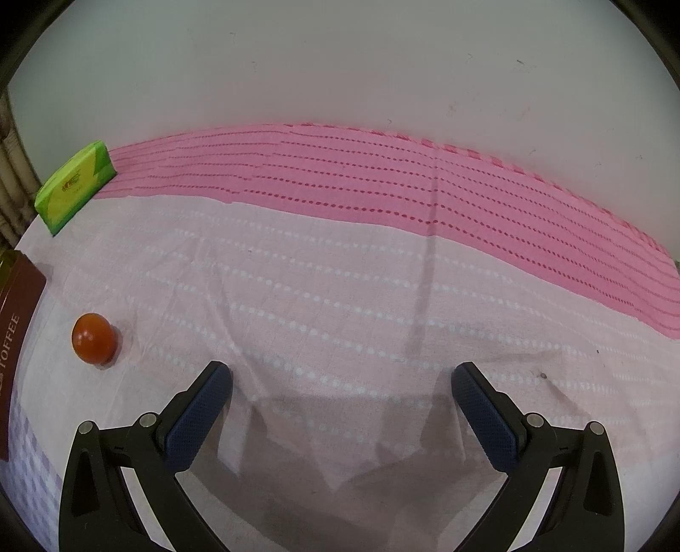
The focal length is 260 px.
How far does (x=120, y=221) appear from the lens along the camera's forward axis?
0.590ft

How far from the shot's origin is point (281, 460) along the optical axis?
0.090 meters

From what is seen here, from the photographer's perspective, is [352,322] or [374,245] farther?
[374,245]

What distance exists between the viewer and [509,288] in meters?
0.136

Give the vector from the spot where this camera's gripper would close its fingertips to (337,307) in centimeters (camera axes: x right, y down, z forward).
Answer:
(-0.3, -2.7, 0.2)

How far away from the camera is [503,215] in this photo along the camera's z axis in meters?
0.173

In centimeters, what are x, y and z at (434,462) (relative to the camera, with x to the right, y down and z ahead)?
(4.0, 7.4, 8.8)

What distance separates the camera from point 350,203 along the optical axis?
17.6 cm

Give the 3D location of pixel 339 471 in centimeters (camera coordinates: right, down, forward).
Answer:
(-0.1, 7.5, 8.8)

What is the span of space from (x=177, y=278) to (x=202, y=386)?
8.8cm

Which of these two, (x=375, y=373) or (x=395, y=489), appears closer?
(x=395, y=489)

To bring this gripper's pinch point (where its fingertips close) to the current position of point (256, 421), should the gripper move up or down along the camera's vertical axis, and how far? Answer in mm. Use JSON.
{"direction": "down", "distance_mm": 22}

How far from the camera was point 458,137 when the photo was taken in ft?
0.734

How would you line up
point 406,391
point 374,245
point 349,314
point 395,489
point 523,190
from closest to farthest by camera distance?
point 395,489 < point 406,391 < point 349,314 < point 374,245 < point 523,190

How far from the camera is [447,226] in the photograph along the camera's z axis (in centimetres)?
16.3

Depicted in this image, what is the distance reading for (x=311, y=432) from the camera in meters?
0.097

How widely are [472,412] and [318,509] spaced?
7.4cm

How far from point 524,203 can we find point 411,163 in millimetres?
110

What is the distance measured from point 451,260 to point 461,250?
0.014 meters

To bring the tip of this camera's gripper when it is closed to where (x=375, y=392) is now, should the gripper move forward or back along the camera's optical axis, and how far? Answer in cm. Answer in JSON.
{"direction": "back", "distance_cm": 2.2}

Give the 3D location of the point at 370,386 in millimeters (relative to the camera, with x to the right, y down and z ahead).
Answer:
(13, 43, 109)

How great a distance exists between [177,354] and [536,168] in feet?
1.201

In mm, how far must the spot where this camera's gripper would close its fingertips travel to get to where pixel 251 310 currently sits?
54

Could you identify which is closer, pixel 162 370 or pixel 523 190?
pixel 162 370

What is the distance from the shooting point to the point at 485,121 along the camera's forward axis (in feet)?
0.650

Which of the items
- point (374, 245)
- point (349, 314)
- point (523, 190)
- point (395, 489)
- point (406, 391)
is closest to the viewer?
point (395, 489)

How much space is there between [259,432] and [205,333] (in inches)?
2.31
